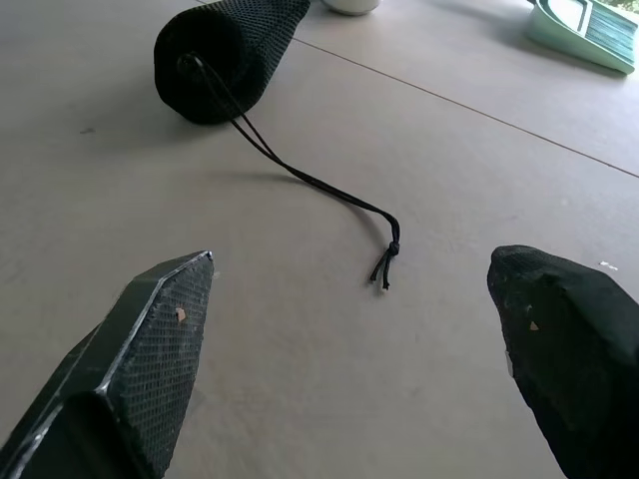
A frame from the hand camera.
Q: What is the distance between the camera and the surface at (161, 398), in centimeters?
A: The depth is 6.7 centimeters.
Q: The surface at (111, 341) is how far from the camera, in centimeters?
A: 6.1 centimeters, roughly.
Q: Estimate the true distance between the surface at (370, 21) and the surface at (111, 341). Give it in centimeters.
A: Around 48.2 centimeters, point to point.
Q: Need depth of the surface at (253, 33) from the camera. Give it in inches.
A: It's about 10.6 inches away.
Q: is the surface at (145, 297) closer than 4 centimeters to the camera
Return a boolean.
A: False
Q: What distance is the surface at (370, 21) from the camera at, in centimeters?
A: 45.2 centimeters.
